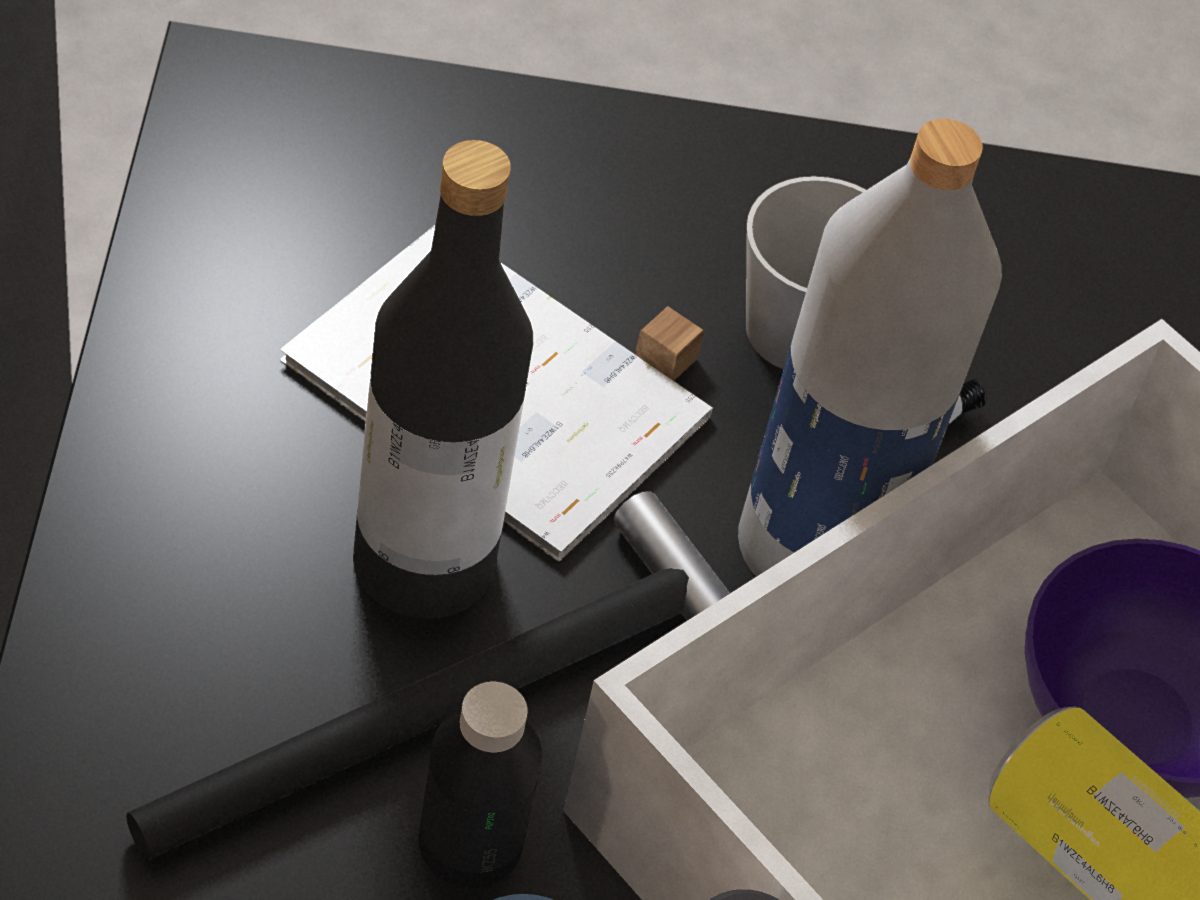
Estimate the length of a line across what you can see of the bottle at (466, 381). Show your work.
True size ≈ 7.4 cm
Edge pixels: (371, 366), (525, 391)
Apparent size = √((525 − 371)² + (391 − 366)²) = 156 px
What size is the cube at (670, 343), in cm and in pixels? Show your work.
True size ≈ 3.6 cm
Edge pixels: (645, 326), (695, 360)
Apparent size = √((695 − 645)² + (360 − 326)²) = 60 px
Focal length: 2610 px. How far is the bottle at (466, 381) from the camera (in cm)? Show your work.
Depth = focal length × true size ÷ apparent size = 2610 × 7.4 ÷ 156 = 123.8 cm
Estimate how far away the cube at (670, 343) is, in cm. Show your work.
Depth = focal length × true size ÷ apparent size = 2610 × 3.6 ÷ 60 = 156.6 cm
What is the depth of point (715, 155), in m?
1.602
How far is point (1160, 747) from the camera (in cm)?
136.6
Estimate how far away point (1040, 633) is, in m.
1.364
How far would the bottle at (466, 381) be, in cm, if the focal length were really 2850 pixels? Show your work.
Depth = focal length × true size ÷ apparent size = 2850 × 7.4 ÷ 156 = 135.2 cm
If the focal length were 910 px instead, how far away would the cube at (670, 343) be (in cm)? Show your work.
Depth = focal length × true size ÷ apparent size = 910 × 3.6 ÷ 60 = 54.6 cm
